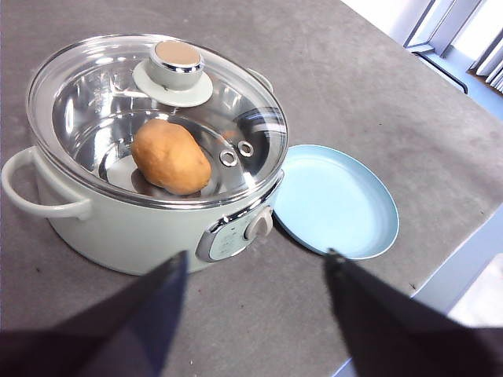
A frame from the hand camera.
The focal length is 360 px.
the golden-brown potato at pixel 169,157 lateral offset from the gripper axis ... Left 9.0 centimeters.
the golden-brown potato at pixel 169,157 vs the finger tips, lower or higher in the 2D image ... Higher.
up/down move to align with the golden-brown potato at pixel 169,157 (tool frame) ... Down 2.6 centimeters.
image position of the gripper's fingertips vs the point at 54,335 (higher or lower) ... Higher.
